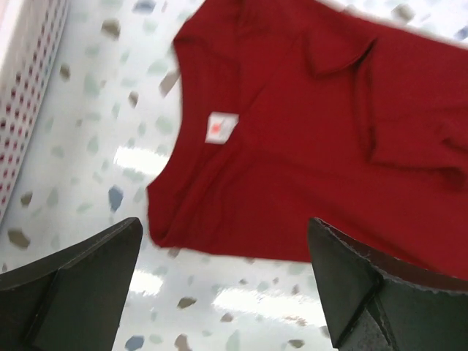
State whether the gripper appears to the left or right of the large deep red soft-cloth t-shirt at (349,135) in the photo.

Left

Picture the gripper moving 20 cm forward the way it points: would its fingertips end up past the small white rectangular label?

Yes

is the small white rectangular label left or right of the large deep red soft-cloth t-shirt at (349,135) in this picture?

Left

